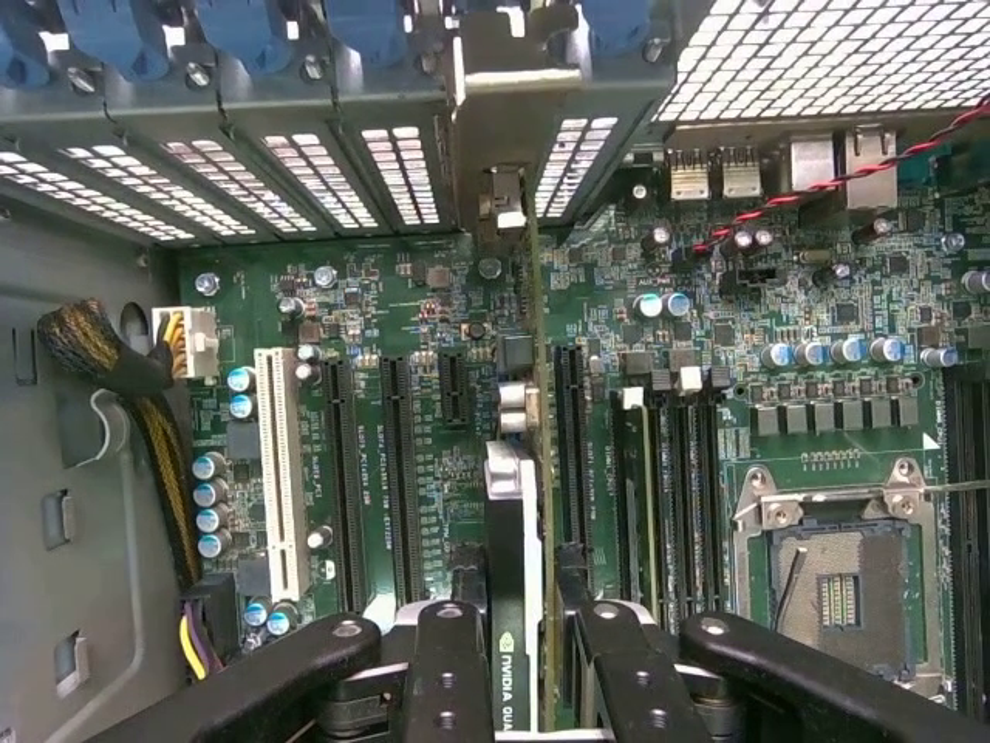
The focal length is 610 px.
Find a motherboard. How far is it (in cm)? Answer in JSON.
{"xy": [751, 390], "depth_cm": 22.1}
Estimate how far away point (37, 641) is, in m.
0.149
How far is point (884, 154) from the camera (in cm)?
19.3
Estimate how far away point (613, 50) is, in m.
0.107
